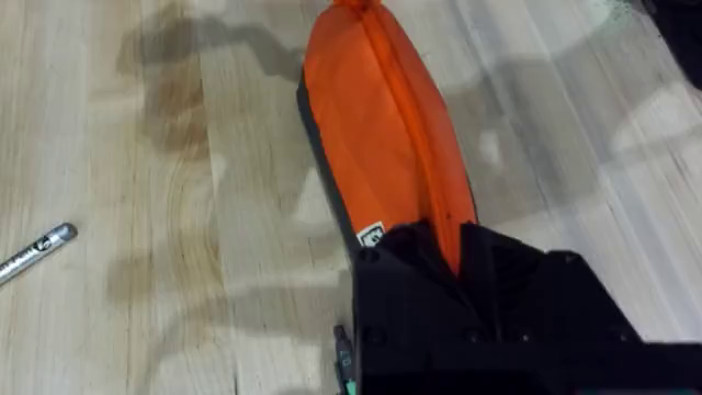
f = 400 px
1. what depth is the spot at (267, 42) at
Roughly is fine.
34 centimeters
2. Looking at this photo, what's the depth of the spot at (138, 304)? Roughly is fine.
26 centimeters
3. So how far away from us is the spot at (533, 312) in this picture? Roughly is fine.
12 centimeters
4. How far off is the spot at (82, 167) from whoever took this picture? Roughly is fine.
30 centimeters
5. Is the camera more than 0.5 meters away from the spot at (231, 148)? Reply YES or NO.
NO
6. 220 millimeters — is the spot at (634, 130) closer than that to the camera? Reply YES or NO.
NO
